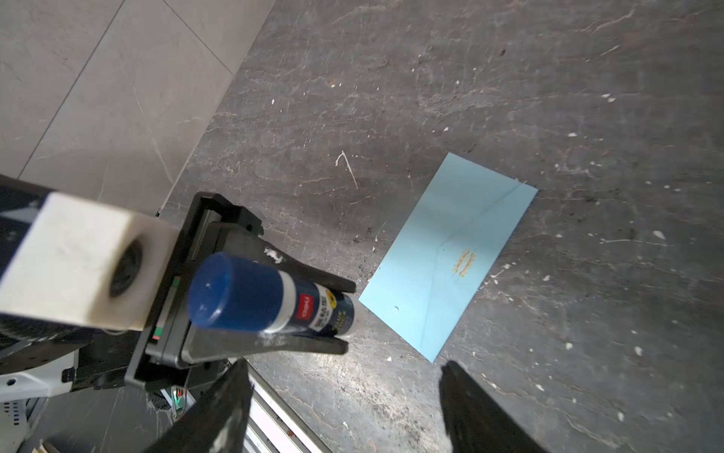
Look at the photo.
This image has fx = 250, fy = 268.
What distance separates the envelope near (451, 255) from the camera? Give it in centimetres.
30.5cm.
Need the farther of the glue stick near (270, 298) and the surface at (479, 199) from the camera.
The surface at (479, 199).
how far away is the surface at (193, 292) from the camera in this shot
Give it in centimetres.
9.1cm.
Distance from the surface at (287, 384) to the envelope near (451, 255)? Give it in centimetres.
26.9cm.
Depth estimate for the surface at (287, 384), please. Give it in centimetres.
34.6cm.
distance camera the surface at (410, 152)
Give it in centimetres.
36.1cm.
